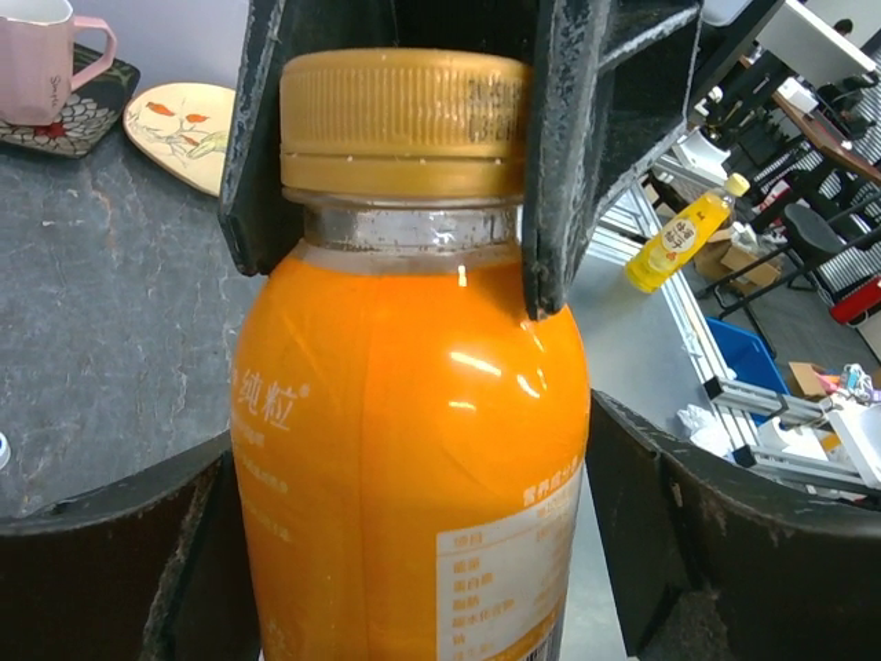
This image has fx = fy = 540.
Vector, fingertips to the orange juice bottle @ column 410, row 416, camera axes x right, y down, z forward, inches. (-0.1, -0.3, -3.2)
